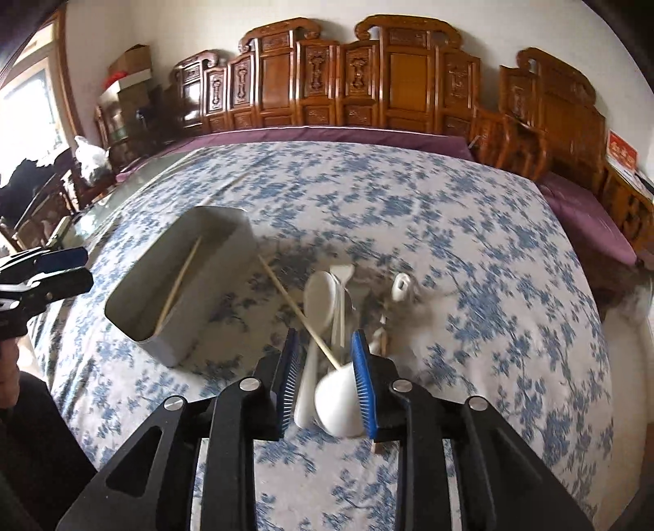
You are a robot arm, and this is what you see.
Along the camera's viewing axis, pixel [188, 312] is 222 millimeters out.
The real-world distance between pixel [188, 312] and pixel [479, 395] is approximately 291 millimeters.
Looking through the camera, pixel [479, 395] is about 180 millimeters away.
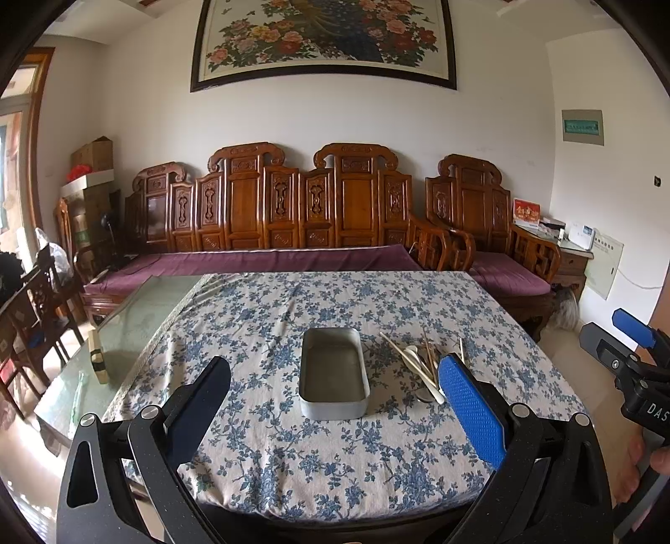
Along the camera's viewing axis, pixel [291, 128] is 1397 millimeters out.
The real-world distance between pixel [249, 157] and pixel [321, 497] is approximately 1680 millimeters.
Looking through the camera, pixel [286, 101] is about 1313 millimeters away.
